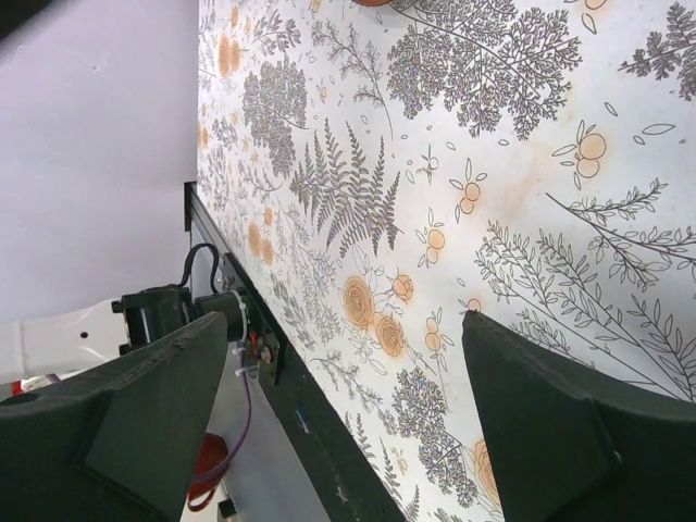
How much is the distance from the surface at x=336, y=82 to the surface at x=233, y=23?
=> 23.9 centimetres.
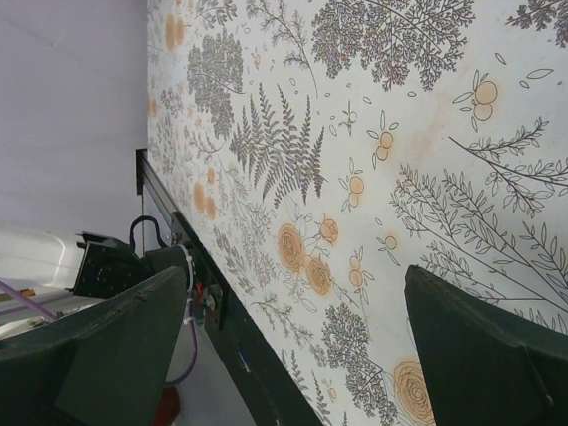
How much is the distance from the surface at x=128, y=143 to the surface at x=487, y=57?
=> 67.5 centimetres.
